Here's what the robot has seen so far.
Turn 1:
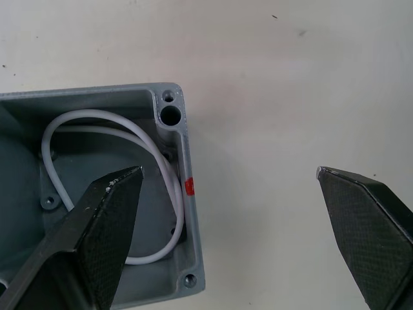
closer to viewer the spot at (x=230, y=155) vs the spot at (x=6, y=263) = The spot at (x=6, y=263).
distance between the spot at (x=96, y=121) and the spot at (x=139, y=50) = 5 cm.
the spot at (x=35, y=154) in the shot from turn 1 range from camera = 12 cm.
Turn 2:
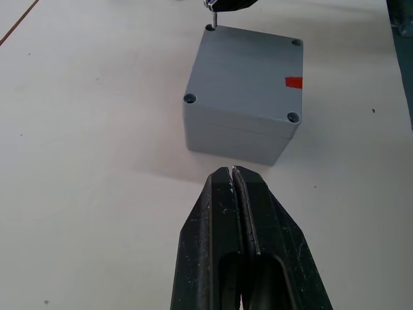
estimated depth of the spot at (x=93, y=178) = 19 cm.
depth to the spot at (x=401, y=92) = 24 cm.
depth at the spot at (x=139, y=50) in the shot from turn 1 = 13 cm.
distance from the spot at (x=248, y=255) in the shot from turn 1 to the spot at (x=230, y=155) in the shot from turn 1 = 5 cm.
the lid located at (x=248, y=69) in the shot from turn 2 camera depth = 16 cm.
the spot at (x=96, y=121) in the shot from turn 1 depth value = 12 cm.
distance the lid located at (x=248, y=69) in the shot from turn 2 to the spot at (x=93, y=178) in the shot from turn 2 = 13 cm.
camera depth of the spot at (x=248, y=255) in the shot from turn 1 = 13 cm.
